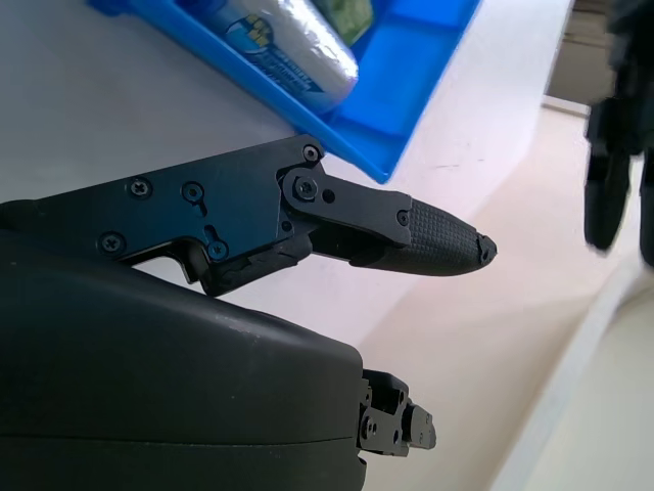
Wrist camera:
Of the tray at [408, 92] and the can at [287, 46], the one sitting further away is the tray.
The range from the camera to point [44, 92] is 19cm.
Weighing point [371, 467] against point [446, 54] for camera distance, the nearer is point [446, 54].
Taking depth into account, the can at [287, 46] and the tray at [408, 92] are 13cm apart.
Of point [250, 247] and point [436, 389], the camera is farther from point [436, 389].
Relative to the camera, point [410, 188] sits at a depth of 51cm.
